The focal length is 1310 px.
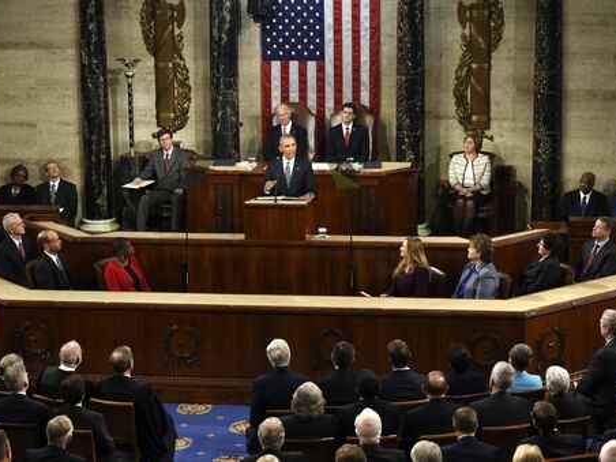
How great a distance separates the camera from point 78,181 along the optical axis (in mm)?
17896

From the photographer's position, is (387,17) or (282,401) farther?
(387,17)

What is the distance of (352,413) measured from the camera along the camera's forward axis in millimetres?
8712

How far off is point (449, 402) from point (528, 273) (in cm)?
409

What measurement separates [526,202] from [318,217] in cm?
361

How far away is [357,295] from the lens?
42.6 ft

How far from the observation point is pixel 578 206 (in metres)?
16.6

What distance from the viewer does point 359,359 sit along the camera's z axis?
11416 millimetres

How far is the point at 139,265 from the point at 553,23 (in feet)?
22.5

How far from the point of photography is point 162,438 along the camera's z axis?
9.46 m

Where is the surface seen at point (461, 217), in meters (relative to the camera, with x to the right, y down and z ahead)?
(1.93, -0.17, 16.43)

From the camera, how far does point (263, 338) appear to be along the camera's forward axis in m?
11.5

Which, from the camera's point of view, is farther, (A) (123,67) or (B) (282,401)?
(A) (123,67)

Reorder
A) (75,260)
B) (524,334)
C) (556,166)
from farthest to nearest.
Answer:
(556,166) → (75,260) → (524,334)

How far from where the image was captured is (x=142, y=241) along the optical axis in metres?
13.4

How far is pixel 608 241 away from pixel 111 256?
509 cm

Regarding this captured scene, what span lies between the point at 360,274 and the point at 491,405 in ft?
14.1

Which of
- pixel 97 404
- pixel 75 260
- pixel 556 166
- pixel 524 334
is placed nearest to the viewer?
pixel 97 404

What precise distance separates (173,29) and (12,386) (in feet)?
31.8

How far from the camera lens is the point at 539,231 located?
14.0 meters

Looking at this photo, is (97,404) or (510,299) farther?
(510,299)

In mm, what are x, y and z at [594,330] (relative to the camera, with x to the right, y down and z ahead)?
(2595, 900, 11813)

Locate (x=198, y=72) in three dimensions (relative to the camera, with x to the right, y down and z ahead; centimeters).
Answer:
(-153, -221, 1820)
